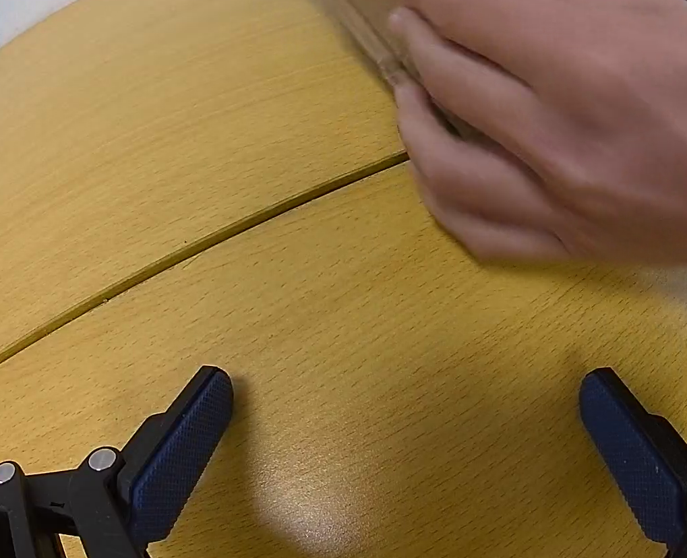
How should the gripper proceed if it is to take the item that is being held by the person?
Wait until the hand releases it.

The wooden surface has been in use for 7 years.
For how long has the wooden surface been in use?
The wooden surface has been in use for 7 years.

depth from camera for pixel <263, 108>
about 214 mm

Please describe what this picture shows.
A blurred human hand holds a brownish object above a yellowish wooden surface crossed by a dark seam, while two dark blue-padded gripper fingers appear at the lower edges.

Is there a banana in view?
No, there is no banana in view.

